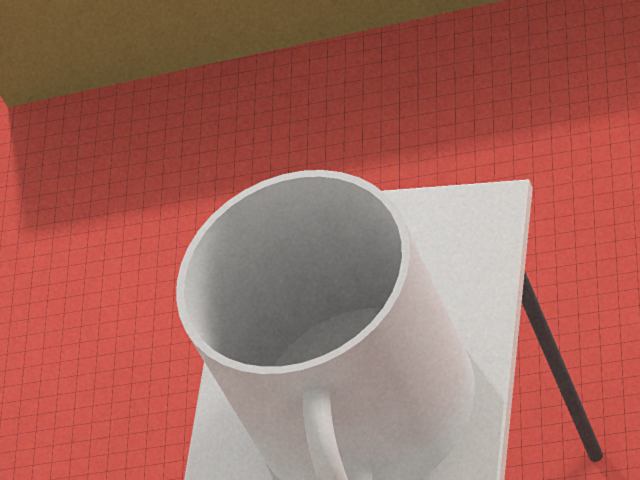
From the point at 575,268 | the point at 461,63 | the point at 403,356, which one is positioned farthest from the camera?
the point at 461,63

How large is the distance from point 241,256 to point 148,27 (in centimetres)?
40.9

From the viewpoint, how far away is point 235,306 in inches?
43.23

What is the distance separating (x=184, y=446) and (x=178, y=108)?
20.8cm

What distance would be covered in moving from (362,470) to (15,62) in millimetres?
498

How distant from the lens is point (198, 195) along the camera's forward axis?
1.452 m

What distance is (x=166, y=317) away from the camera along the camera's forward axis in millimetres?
1413

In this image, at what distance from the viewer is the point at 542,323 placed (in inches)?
47.44

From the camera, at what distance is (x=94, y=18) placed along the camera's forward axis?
4.824ft

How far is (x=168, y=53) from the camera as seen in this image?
1494 millimetres

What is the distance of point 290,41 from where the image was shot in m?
1.488

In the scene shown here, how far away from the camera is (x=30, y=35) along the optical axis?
1480 mm

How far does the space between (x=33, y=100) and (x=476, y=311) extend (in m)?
0.462

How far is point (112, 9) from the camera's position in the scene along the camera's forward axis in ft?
4.806

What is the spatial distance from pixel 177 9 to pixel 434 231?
353 mm

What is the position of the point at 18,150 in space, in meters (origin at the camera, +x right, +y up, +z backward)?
(-0.158, 0.047, -1.507)

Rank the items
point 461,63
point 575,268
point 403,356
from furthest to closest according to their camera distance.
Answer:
point 461,63, point 575,268, point 403,356

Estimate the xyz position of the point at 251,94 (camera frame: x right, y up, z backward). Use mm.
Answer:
(-35, 75, -1481)

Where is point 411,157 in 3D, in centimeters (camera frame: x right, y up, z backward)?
(4.5, 4.1, -142.5)

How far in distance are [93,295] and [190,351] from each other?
2.70 inches

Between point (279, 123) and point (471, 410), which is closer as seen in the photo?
point (471, 410)

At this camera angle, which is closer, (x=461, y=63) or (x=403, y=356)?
(x=403, y=356)

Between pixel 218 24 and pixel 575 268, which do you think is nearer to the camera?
pixel 575 268
